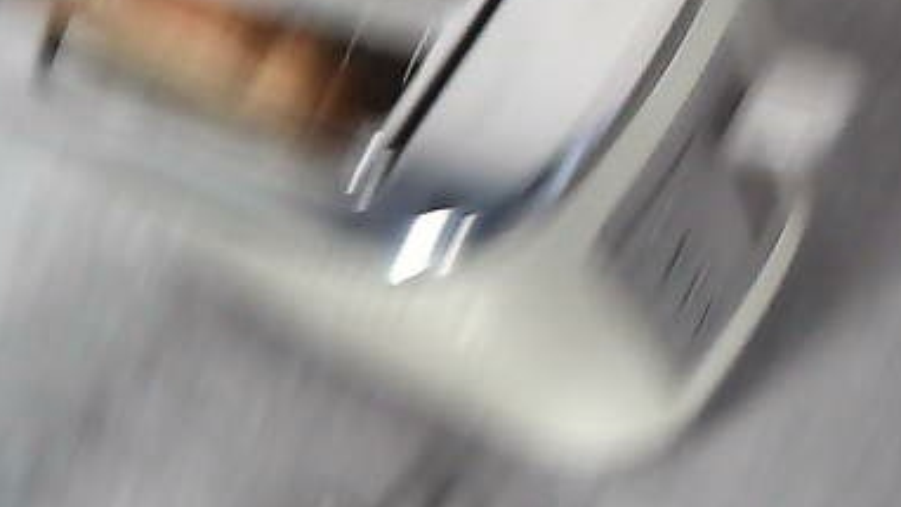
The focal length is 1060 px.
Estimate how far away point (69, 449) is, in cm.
53.4
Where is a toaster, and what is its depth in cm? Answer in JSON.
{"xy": [546, 227], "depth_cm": 25.9}
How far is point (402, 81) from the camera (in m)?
0.28
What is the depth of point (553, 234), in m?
0.26
